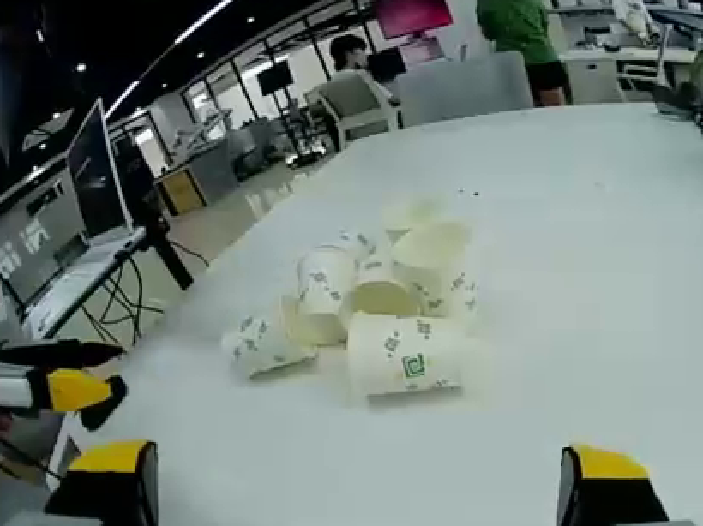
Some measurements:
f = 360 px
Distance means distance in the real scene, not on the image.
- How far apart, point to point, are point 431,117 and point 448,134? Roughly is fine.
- Estimated: 23 cm.
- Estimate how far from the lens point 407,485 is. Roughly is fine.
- Estimated at 22 cm.
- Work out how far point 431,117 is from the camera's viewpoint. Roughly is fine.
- Close to 109 cm.
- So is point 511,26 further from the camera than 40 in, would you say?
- yep
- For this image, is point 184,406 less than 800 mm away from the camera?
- yep
